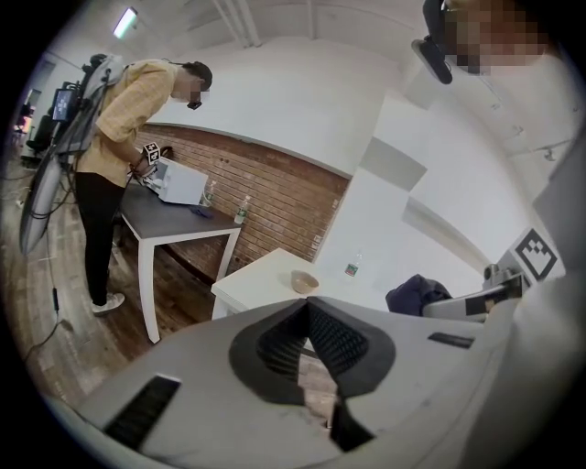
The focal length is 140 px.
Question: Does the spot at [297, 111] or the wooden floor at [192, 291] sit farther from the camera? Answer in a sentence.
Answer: Measured from the camera, the farther of the spot at [297, 111] and the wooden floor at [192, 291] is the wooden floor at [192, 291].

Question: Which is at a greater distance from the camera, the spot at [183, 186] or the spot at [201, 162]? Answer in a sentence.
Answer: Of the spot at [183, 186] and the spot at [201, 162], the one sitting further away is the spot at [201, 162].

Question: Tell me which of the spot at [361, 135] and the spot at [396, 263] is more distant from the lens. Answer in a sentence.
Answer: Of the spot at [361, 135] and the spot at [396, 263], the camera is farther from the spot at [396, 263].

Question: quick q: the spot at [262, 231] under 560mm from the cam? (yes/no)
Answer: no

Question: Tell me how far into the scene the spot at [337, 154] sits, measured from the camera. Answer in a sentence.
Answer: In camera coordinates, the spot at [337, 154] has a depth of 840mm.

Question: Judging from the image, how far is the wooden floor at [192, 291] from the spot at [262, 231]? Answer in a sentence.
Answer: Measured point to point, the wooden floor at [192, 291] and the spot at [262, 231] are 858mm apart.

